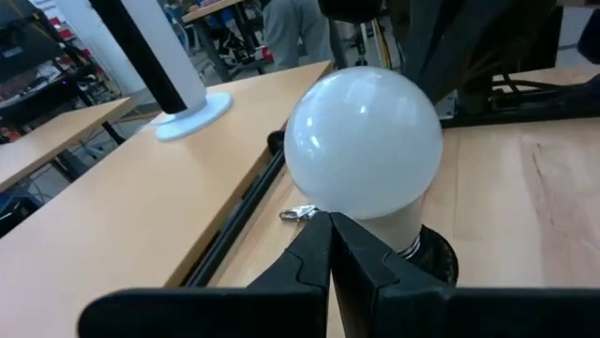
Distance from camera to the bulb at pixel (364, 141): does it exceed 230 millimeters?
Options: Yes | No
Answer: No
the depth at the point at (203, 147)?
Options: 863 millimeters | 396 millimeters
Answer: 863 millimeters
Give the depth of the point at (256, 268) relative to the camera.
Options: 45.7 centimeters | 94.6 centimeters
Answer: 45.7 centimeters
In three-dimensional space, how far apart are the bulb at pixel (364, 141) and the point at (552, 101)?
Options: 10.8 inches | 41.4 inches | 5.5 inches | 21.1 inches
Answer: 21.1 inches
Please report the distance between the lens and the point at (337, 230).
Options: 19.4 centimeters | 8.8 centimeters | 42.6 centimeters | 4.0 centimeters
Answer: 8.8 centimeters
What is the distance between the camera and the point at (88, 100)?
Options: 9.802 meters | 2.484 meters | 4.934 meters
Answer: 2.484 meters
